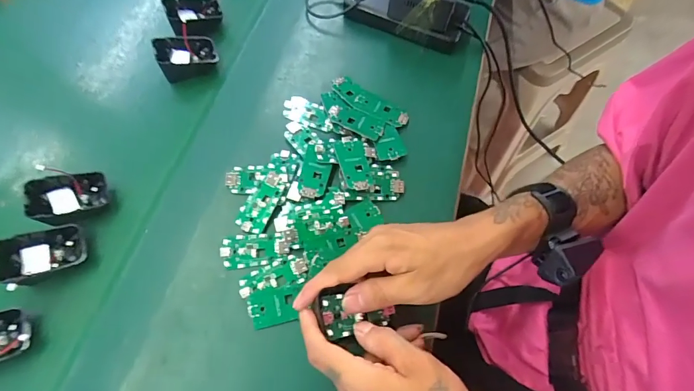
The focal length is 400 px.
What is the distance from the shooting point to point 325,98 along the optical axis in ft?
1.51

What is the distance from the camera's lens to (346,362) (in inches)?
10.57

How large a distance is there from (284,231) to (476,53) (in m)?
0.35

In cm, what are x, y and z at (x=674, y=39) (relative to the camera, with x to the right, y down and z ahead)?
(131.6, -62.7, 159.0)

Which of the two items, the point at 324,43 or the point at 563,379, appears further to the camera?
the point at 324,43

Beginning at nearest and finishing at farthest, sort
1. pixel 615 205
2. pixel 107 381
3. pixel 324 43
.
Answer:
pixel 107 381
pixel 615 205
pixel 324 43

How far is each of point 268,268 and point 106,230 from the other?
0.18 m

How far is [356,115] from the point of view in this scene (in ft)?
1.48

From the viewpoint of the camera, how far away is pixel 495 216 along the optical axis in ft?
1.09

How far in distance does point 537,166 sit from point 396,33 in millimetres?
823

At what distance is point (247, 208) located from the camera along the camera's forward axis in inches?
15.85

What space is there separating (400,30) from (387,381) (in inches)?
16.53

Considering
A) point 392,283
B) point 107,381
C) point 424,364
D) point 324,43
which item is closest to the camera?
point 424,364

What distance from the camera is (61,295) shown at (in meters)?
0.38

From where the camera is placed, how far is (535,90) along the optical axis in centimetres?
86.7

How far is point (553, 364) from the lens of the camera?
1.314ft

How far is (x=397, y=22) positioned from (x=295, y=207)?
27.7 cm

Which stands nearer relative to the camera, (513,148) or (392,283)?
(392,283)

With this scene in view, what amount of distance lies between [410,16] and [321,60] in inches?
4.78

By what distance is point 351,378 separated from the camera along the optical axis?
26.0 centimetres

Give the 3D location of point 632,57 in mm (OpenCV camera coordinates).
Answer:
(1144, -552, 1588)

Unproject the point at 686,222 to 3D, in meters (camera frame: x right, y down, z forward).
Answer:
(0.249, 0.020, 0.290)
